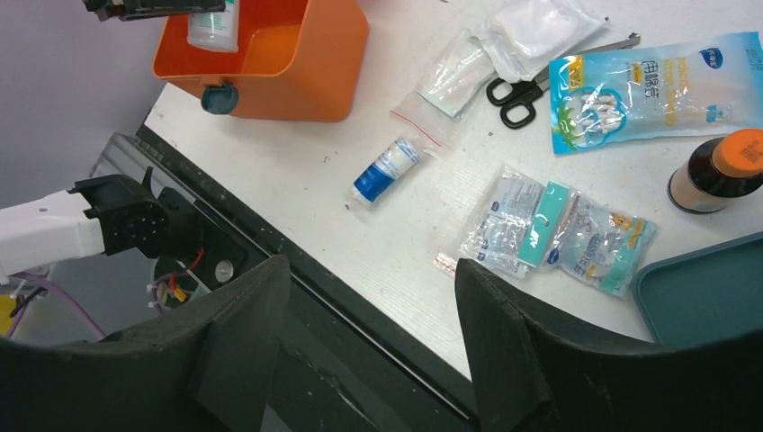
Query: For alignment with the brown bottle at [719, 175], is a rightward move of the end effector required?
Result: yes
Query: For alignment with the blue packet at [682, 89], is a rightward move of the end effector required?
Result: yes
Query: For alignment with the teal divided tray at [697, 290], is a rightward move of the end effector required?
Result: yes
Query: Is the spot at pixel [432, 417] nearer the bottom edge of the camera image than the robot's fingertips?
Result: yes
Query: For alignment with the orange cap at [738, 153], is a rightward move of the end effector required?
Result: yes
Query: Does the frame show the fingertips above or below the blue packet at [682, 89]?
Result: below
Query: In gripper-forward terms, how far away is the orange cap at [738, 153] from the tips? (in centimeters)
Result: about 10.5 centimeters
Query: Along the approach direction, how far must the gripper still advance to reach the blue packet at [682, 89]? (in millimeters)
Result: about 210 millimeters
